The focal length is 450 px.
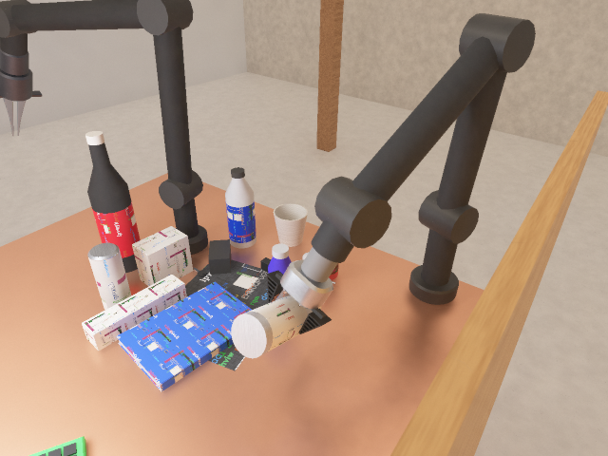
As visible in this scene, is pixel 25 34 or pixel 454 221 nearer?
pixel 454 221

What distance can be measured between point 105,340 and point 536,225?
2.347ft

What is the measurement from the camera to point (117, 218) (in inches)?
35.41

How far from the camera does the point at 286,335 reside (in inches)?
25.86

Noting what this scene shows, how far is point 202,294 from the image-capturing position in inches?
34.85

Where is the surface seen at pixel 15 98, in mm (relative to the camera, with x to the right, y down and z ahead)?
(-651, -293, 1016)

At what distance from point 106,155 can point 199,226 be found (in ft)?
0.910

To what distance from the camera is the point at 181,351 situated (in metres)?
0.764

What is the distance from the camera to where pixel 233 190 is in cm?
98.1

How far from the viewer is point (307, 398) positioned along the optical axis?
0.708 meters

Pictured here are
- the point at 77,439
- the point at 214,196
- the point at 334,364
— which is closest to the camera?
the point at 77,439

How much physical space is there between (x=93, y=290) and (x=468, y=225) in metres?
0.752

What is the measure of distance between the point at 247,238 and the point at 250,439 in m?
0.485

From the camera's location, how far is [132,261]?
96.5 cm

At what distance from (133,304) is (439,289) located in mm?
584

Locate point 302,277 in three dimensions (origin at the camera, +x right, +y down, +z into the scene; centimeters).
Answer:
(-0.2, 7.2, 64.8)

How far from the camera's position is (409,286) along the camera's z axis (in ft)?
3.030

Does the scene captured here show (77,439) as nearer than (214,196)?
Yes

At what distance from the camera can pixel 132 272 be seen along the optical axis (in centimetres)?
97.2

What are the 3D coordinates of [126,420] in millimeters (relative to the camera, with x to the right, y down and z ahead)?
(-266, 289, 674)

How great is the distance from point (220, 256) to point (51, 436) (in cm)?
43.1

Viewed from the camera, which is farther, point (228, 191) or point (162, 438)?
point (228, 191)

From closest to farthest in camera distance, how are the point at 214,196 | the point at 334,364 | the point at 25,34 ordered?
the point at 334,364, the point at 25,34, the point at 214,196
